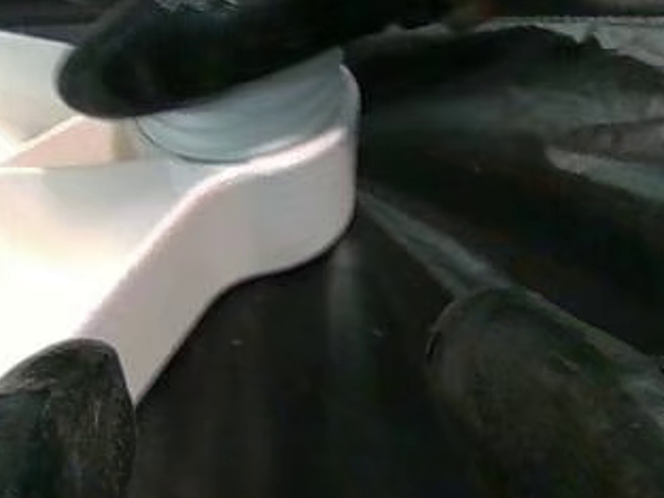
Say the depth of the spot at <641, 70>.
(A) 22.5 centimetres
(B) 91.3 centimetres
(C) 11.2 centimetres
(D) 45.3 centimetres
(A) 22.5 centimetres
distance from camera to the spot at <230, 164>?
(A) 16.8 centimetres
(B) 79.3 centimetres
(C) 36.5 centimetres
(A) 16.8 centimetres
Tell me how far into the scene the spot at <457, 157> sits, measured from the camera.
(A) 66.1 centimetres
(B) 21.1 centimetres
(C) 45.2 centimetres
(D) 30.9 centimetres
(B) 21.1 centimetres
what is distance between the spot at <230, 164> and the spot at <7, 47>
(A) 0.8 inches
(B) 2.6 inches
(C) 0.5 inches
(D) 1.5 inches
(B) 2.6 inches
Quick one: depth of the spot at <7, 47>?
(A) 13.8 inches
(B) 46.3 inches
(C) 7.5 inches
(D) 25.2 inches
(C) 7.5 inches
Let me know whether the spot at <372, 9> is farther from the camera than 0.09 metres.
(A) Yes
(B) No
(A) Yes
